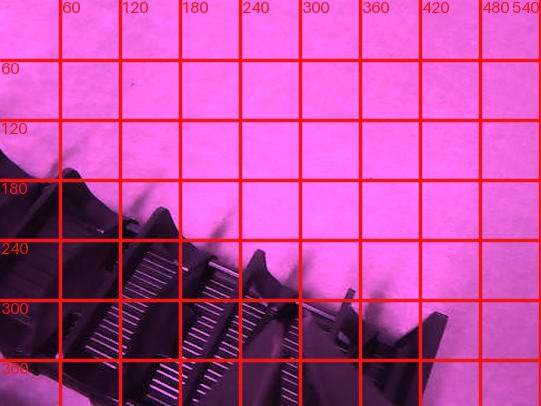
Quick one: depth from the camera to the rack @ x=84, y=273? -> Approximately 35.1 cm
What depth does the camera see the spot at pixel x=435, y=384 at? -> Approximately 33.4 cm
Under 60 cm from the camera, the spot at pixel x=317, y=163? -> Yes
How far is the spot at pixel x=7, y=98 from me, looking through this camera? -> Approximately 45.3 cm
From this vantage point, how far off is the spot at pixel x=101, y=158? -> Approximately 42.3 cm
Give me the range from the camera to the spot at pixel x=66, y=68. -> Approximately 46.9 cm
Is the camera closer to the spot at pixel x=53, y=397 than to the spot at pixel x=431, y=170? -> Yes
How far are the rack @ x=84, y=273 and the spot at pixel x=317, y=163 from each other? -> Approximately 19.3 cm
